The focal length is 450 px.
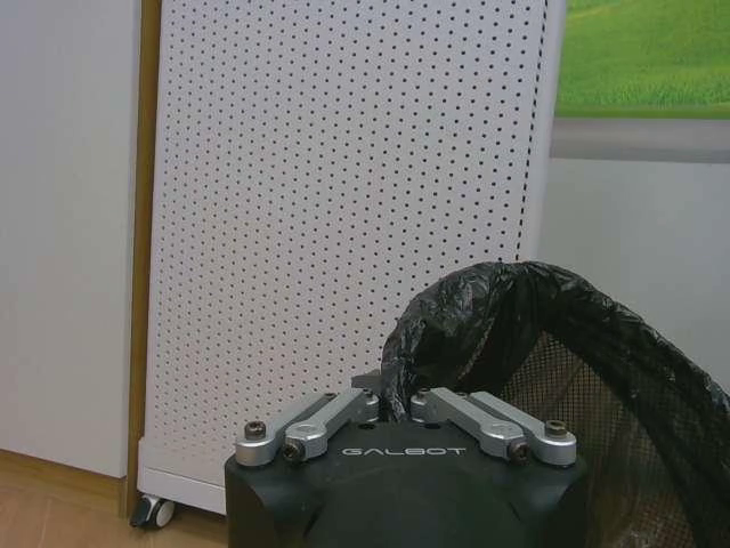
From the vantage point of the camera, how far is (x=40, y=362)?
2.362ft

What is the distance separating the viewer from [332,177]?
1.910 feet

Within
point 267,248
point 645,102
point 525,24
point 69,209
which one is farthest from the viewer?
point 645,102

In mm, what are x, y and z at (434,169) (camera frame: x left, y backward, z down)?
(-83, -547, -135)

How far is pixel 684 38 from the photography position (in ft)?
2.89

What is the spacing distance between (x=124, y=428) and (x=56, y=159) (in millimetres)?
425

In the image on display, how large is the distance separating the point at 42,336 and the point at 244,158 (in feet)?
1.46

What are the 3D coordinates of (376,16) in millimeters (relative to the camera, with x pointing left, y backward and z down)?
(-14, -552, -326)

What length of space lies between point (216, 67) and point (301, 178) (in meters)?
0.20

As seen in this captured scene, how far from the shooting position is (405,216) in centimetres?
56.1

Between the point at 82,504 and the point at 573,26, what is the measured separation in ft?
4.16

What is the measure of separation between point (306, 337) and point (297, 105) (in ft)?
1.00

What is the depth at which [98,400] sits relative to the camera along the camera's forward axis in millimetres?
696

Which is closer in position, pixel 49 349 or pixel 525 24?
pixel 525 24

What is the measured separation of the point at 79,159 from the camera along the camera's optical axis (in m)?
0.67

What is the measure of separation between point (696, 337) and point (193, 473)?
0.98 meters

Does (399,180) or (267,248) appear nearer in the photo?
(399,180)

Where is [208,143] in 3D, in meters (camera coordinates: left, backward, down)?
(0.220, -0.626, -0.192)

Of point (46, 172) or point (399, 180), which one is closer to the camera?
point (399, 180)

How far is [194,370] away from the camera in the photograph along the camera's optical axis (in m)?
0.66

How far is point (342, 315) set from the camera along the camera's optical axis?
59.1 centimetres

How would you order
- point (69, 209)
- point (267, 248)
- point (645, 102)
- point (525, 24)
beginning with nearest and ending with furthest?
point (525, 24), point (267, 248), point (69, 209), point (645, 102)

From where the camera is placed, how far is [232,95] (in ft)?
2.01
